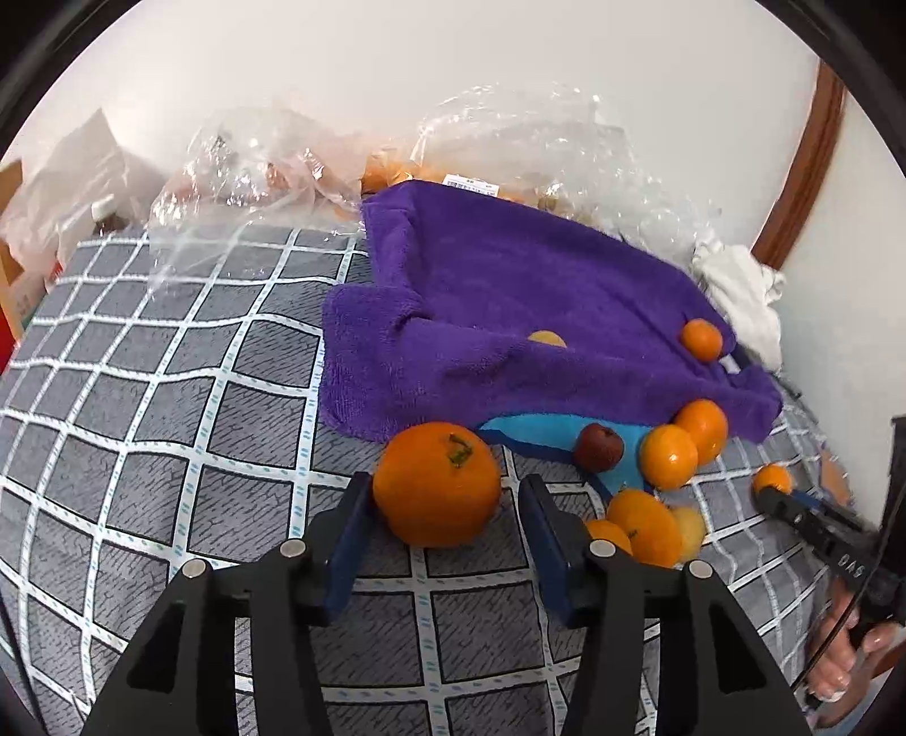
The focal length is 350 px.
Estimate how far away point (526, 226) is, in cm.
28.7
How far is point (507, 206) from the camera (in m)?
0.278
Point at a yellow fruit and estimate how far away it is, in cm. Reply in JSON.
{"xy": [690, 522], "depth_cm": 12.3}
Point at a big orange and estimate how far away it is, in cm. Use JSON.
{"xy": [435, 486], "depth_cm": 9.7}
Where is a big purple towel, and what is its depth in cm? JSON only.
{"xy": [470, 272], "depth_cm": 23.6}
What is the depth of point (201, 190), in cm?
18.0
